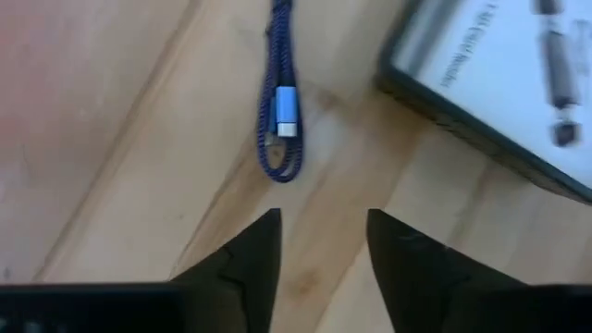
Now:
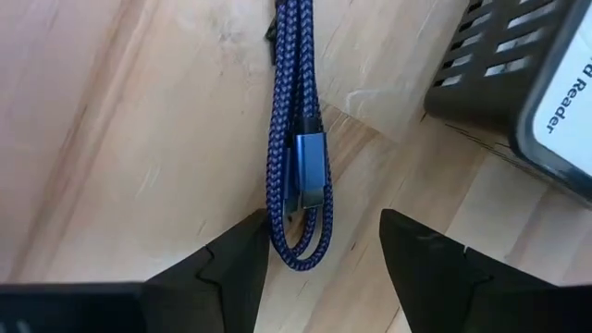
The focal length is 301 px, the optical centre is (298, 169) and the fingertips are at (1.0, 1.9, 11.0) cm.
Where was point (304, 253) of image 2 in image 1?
[284, 172]
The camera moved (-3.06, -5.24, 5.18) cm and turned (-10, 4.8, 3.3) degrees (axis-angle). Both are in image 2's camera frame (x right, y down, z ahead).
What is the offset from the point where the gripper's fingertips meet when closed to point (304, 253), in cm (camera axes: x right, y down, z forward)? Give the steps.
In image 1: (284, 172)
Lens distortion: small
With the camera's turn undone = (284, 172) rotated by (10, -4.8, -3.3) degrees = (257, 120)
Disparity in y = 120 − 253 = -133 px
Pixels from centre = 120 − 169 = -49 px
Depth = (focal length × move down − pixels from centre × move ahead) / disparity = (301 × (-5.24) − (-49) × 5.18) / (-133) = (-1577.24 − (-253.82)) / (-133) = -1323.42 / (-133) = 10.0 cm
Right of the camera = (x − centre x) × depth / focal length = (304 − 298) × 10.0 / 301 = 0.2 cm
Down from the camera = (y − centre y) × depth / focal length = (253 − 169) × 10.0 / 301 = 2.8 cm
From the fingertips = (right, down, depth) − fingertips = (0.2, 2.8, 10.0) − (1.0, 1.9, 11.0) = (-0.8, 0.9, -1.0) cm
Between the fingers? yes
